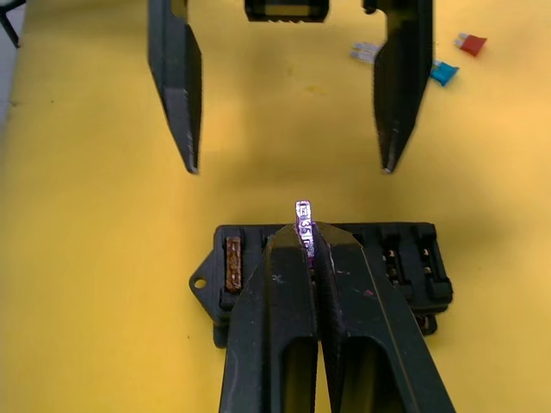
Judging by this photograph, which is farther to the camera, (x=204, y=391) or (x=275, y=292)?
(x=204, y=391)

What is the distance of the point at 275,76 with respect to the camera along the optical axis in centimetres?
19.2

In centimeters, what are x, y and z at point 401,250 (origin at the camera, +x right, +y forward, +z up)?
(4.8, 12.8, -1.8)

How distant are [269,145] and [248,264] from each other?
71 mm

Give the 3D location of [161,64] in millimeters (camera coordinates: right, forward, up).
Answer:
(-37, 108, 45)

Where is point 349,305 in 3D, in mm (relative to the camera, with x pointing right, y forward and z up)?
(14, 63, -19)

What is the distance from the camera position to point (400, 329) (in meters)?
0.06

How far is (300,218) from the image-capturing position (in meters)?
0.11

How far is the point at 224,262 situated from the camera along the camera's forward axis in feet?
0.40

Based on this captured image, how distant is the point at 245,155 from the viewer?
0.548ft

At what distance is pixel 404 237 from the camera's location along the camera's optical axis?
130mm

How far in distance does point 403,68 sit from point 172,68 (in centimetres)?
7.9

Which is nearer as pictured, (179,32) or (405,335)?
(405,335)

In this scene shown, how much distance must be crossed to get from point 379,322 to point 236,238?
2.86 inches

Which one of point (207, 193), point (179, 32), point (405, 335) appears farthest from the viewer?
point (207, 193)

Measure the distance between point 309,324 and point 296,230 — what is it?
4.1 cm

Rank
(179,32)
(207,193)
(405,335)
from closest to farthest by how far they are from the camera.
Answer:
(405,335)
(179,32)
(207,193)

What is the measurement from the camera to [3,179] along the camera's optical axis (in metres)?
0.15

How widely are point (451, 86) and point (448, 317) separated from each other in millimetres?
138

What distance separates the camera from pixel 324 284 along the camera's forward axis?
0.07 metres

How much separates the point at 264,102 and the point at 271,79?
0.057 ft

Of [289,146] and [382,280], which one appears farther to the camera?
[289,146]

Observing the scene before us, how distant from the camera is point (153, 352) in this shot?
0.408 ft
